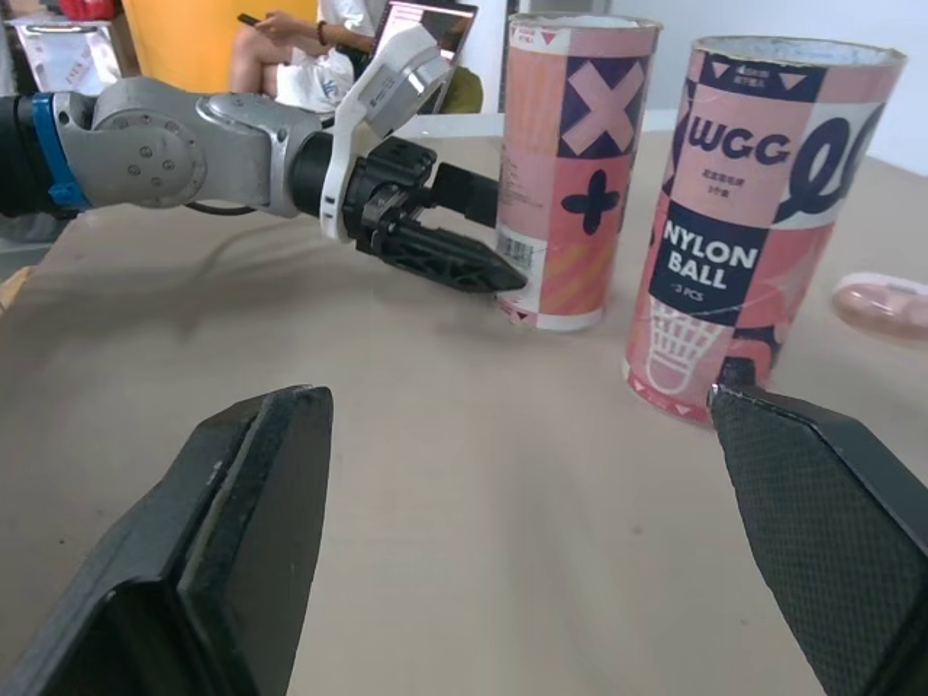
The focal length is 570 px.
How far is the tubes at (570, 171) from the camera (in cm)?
27.0
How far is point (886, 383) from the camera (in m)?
0.282
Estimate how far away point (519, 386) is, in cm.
26.5
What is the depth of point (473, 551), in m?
0.191
